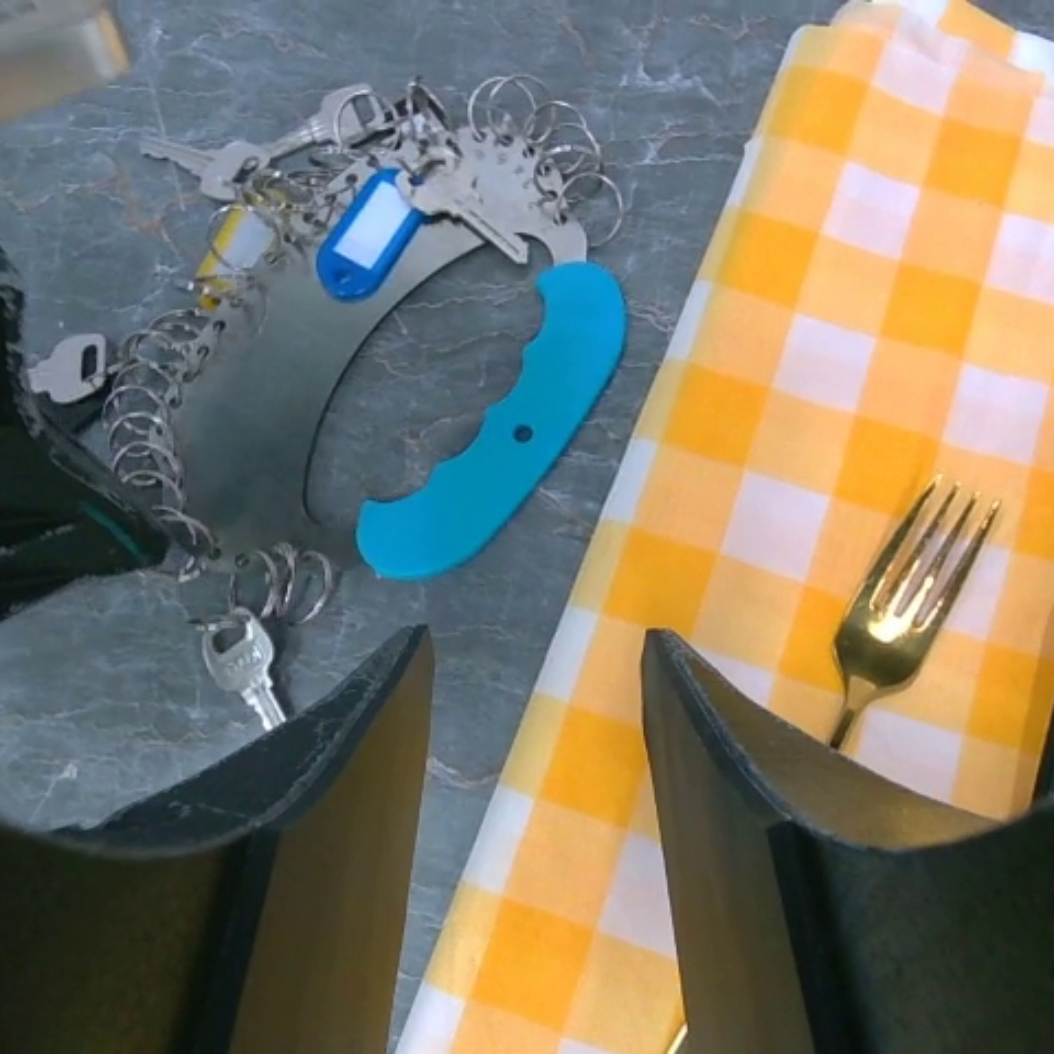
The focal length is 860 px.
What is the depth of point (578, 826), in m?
0.224
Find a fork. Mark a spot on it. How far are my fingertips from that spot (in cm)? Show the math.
Where the fingertips would meet: pixel (536, 649), depth ≈ 14.9 cm
Fork: pixel (905, 598), depth ≈ 23.1 cm
Ahead = object depth − fingertip depth = 23.1 − 14.9 = 8.2 cm
Right of the fingertips ≈ 9.9 cm
Down from the fingertips ≈ -0.2 cm
Straight-line distance = √(ahead² + right² + down²) = √(8.2² + 9.9² + (-0.2)²) = 12.9 cm
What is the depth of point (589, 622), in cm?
23.6
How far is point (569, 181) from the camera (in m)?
0.282
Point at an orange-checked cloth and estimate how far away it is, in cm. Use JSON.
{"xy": [978, 268], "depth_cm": 25.4}
